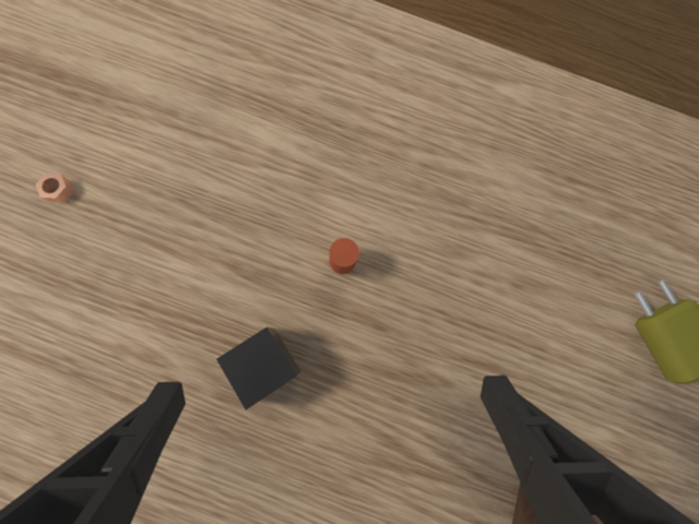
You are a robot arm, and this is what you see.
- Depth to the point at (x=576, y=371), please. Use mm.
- 239 mm.
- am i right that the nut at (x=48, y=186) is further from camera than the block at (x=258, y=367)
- Yes.
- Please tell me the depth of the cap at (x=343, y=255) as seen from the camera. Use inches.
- 8.6 in.
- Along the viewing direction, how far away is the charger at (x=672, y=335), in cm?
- 22.7 cm.
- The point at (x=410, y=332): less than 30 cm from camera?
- Yes.
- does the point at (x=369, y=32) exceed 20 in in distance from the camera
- No.
